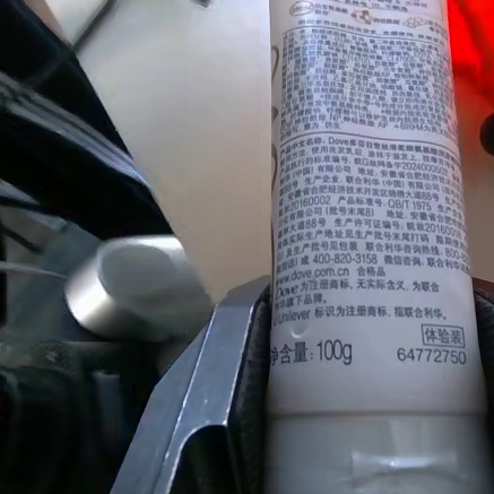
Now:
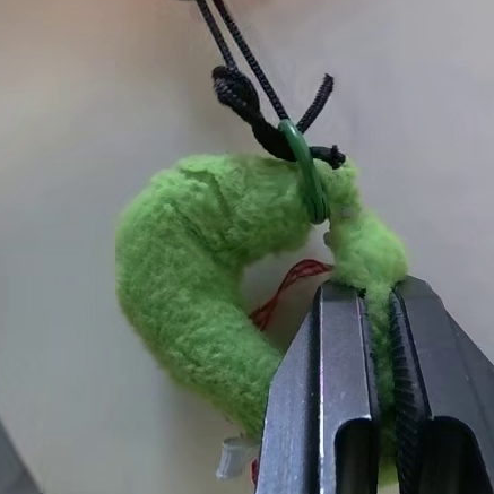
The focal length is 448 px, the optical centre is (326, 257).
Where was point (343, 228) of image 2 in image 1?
out of view
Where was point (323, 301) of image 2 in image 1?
on the gripper
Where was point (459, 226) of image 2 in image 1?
out of view
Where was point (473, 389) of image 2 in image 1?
on the gripper
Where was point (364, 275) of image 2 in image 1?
out of view
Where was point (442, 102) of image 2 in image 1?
out of view
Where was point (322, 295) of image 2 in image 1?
on the gripper
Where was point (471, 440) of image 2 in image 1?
on the gripper
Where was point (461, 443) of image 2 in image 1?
on the gripper
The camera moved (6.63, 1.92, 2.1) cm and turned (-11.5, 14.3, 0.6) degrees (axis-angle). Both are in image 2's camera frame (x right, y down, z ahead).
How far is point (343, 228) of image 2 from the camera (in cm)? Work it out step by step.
In image 1: out of view, so can't triangulate
Depth ≈ 9.3 cm
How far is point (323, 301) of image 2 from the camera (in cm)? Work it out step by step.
In image 1: it moves with the camera, so can't triangulate
Depth ≈ 8.3 cm
